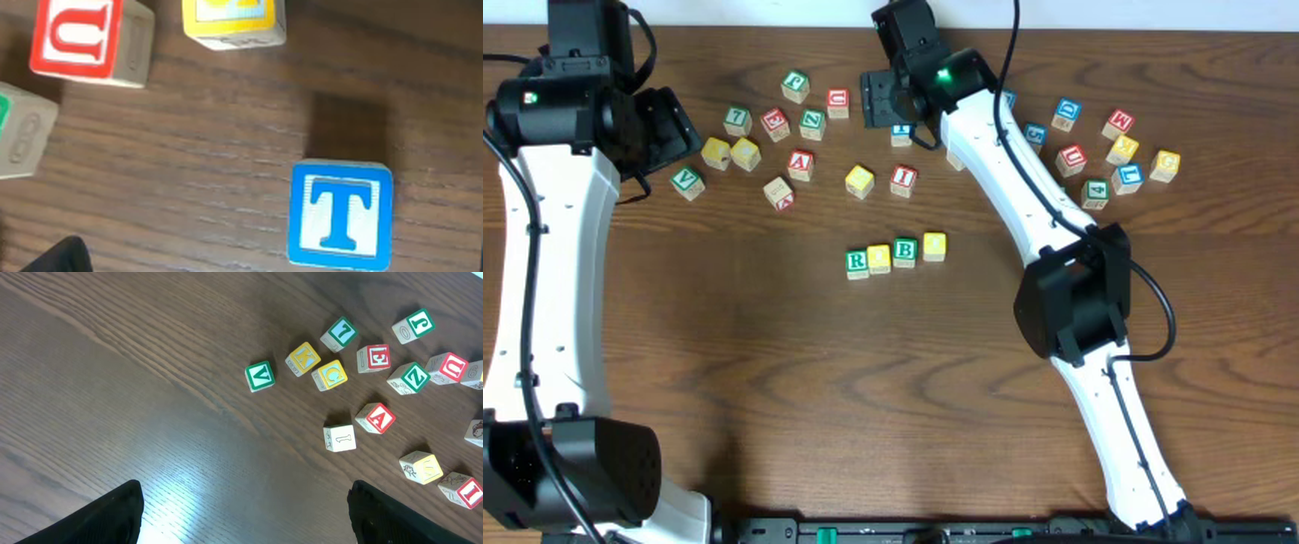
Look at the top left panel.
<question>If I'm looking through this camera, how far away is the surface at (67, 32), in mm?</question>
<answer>175 mm.</answer>
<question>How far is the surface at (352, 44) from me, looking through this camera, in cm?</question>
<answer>It's roughly 18.6 cm from the lens.</answer>
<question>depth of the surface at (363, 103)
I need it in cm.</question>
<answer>18.5 cm or so.</answer>
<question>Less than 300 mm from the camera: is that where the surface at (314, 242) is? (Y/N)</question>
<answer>Y.</answer>
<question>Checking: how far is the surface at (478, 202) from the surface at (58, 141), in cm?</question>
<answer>Estimated: 15.8 cm.</answer>
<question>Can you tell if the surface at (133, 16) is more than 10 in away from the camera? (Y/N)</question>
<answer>N.</answer>
